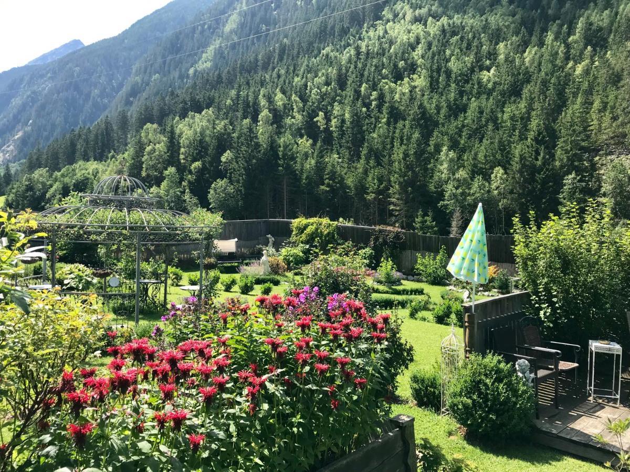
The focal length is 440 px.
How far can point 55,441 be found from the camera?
2090 millimetres

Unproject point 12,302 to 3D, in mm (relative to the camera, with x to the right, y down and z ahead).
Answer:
(-2185, 483, 3195)

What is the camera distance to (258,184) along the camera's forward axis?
48.2 m

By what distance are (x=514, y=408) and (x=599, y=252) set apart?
3350 mm

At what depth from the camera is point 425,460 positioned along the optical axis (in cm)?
405

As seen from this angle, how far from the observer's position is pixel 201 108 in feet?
253

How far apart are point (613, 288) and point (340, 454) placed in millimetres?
5608

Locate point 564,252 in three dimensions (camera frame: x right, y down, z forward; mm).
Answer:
(3836, 254, 6801)

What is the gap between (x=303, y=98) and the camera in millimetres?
71688

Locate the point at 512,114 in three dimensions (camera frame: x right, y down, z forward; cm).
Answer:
(1994, -1230, 4478)

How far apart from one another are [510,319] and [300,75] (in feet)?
252

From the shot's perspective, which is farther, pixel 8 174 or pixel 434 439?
pixel 8 174

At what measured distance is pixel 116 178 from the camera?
10.8m

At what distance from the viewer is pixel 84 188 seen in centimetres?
5916

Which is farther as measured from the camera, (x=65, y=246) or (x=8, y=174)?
(x=8, y=174)

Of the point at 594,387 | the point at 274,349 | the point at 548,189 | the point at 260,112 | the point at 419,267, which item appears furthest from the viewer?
the point at 260,112

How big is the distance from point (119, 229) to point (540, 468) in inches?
339

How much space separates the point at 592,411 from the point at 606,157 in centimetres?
3397

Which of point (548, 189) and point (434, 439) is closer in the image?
point (434, 439)

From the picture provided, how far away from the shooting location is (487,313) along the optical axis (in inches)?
246

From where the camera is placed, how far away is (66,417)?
229cm

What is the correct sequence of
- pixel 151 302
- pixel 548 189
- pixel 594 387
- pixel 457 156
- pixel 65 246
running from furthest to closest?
pixel 457 156 → pixel 548 189 → pixel 65 246 → pixel 151 302 → pixel 594 387

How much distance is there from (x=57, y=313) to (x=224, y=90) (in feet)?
272
